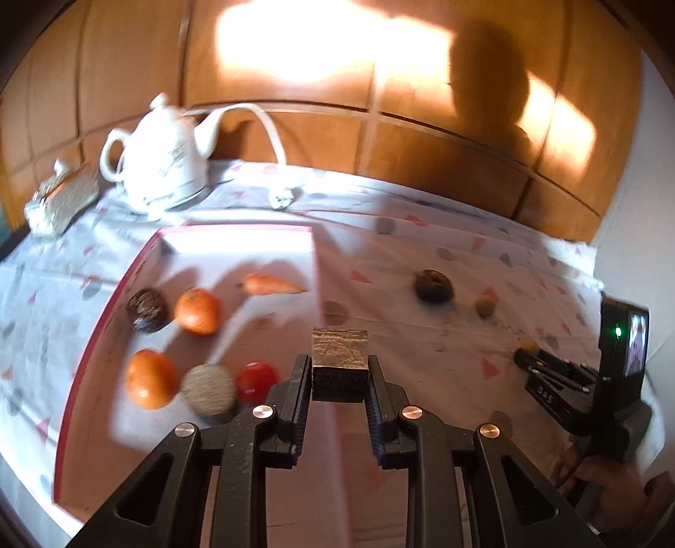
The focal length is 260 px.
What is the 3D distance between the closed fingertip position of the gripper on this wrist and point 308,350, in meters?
0.07

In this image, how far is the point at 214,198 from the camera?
38.0cm

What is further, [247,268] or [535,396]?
[247,268]

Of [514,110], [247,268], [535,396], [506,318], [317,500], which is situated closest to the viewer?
[317,500]

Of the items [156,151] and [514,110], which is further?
[514,110]

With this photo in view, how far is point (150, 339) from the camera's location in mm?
179

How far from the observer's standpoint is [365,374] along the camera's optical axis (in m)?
0.10

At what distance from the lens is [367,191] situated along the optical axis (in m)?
0.46

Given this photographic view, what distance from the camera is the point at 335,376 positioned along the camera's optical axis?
0.335 feet

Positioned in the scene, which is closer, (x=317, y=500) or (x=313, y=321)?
(x=317, y=500)

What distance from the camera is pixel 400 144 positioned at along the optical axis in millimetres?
426

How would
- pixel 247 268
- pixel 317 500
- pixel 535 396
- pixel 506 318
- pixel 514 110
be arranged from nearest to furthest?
1. pixel 317 500
2. pixel 535 396
3. pixel 247 268
4. pixel 506 318
5. pixel 514 110

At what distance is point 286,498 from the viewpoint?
4.65 inches

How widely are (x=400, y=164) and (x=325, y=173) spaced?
152mm

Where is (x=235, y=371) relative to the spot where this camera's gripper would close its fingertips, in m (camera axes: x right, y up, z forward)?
(-0.074, -0.023, 0.047)

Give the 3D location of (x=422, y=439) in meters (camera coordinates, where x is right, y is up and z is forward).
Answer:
(0.026, -0.042, 0.064)

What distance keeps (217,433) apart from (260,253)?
0.773 feet

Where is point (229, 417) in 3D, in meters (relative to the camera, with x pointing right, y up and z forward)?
(-0.065, -0.076, 0.137)

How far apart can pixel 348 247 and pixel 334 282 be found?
0.230ft

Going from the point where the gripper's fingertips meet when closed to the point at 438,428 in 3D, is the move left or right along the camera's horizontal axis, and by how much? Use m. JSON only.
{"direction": "right", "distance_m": 0.032}

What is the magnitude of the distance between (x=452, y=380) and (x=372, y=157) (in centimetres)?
42.1

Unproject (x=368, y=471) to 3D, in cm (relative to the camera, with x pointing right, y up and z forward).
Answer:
(2.2, -11.6, 14.0)

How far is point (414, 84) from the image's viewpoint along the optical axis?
13.26 inches

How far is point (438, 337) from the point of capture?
0.24 m

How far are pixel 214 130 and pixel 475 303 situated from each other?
462mm

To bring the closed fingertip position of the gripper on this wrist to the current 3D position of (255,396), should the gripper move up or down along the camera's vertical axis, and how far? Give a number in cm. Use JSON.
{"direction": "down", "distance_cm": 2.8}

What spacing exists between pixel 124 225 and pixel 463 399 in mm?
495
